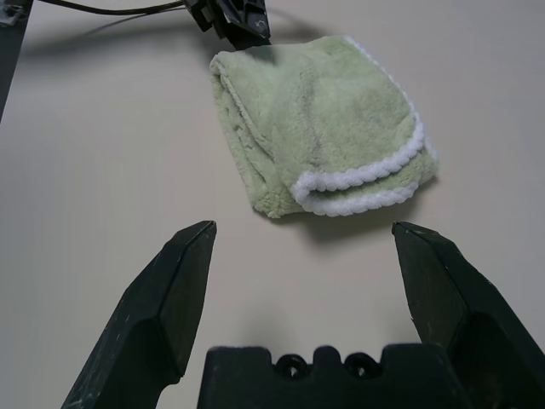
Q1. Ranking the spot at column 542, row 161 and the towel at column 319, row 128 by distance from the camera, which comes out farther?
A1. That's the spot at column 542, row 161.

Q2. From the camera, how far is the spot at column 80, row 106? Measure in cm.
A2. About 27.9 centimeters.

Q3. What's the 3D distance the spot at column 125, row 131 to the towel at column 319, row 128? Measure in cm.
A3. Best guess: 15.6 centimeters.

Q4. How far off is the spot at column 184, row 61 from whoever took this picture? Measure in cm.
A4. Looks like 32.4 centimeters.

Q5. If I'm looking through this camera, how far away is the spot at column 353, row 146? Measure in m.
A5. 0.204 meters.

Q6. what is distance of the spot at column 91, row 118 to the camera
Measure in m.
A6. It's 0.272 meters away.

